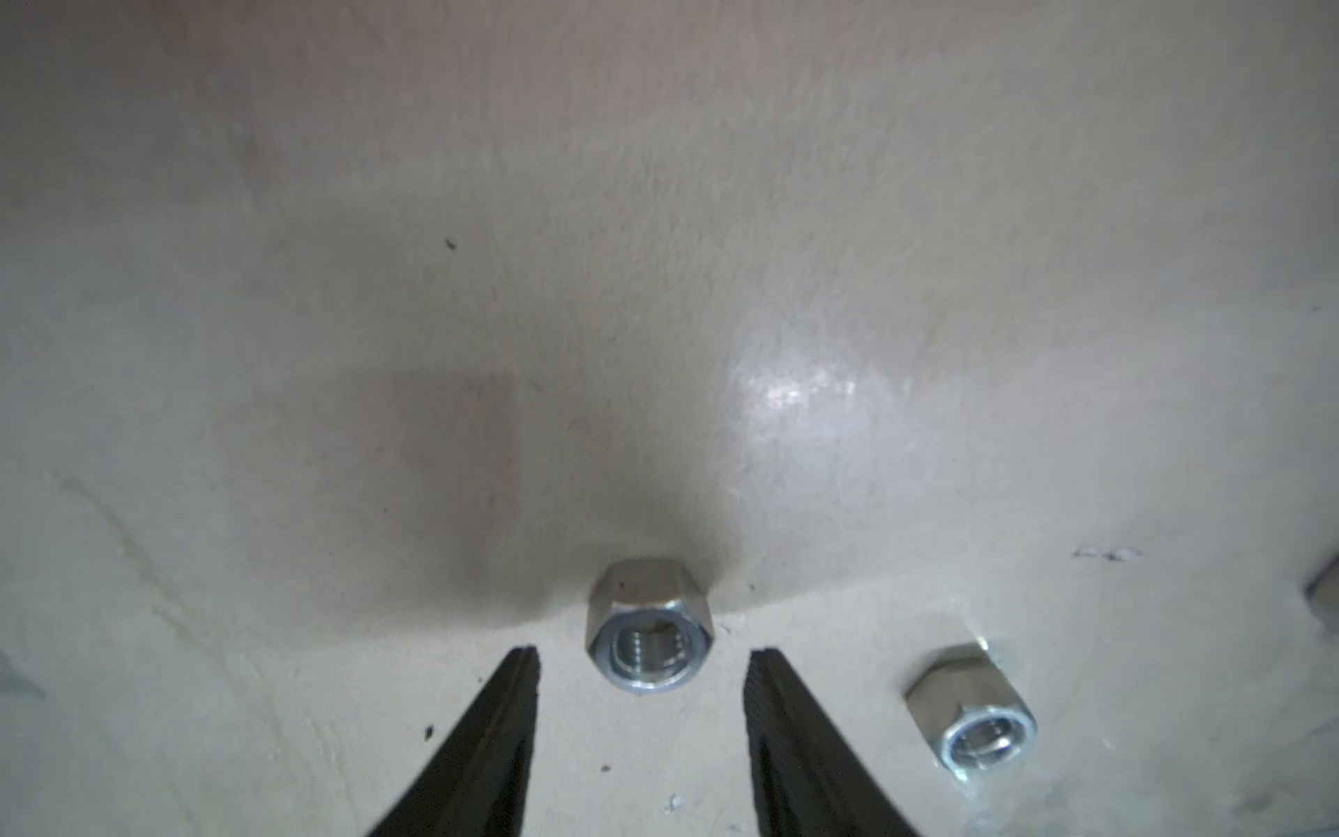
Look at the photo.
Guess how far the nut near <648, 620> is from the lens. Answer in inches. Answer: Estimated at 3.7 in.
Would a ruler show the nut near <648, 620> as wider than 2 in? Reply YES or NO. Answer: NO.
